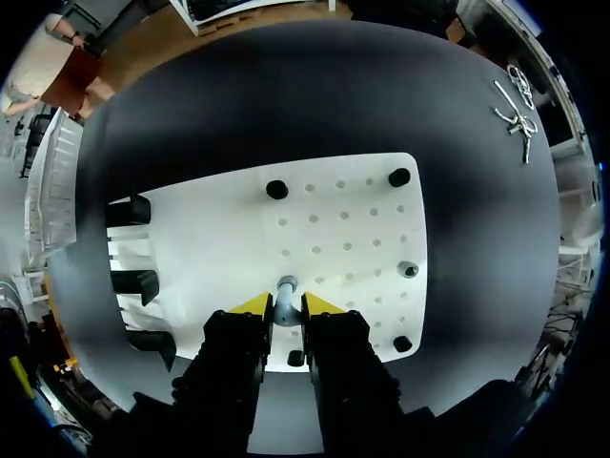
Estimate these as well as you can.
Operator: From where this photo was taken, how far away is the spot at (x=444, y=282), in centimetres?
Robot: 12.3 centimetres.
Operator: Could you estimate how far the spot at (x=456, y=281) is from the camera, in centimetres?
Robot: 12.2 centimetres.
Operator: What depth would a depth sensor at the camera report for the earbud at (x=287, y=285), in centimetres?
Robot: 11.1 centimetres.
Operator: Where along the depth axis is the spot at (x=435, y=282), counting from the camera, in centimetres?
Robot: 12.4 centimetres.
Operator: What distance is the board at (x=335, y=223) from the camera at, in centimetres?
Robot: 12.7 centimetres.
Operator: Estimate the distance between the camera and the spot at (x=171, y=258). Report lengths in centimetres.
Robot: 14.0 centimetres.
